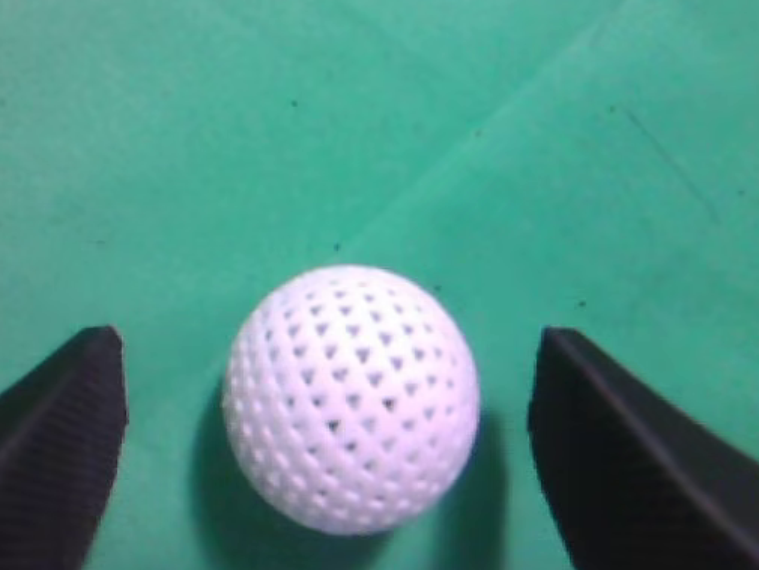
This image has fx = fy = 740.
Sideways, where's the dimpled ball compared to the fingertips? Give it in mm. right 2 millimetres
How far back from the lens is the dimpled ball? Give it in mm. 96 millimetres
